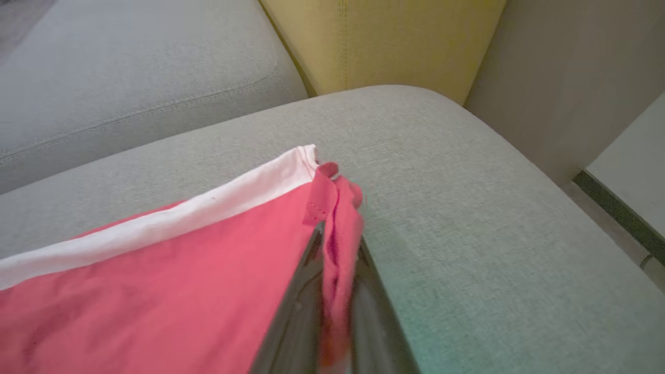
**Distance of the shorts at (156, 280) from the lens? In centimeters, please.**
14.6 centimeters

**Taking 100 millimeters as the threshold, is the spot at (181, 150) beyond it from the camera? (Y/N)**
Y

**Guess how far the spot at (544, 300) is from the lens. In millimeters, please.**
146 millimeters

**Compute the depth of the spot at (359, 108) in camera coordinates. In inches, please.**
10.6 inches

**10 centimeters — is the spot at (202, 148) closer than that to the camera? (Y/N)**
N

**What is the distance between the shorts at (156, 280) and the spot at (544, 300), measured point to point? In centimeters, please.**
22.6 centimeters

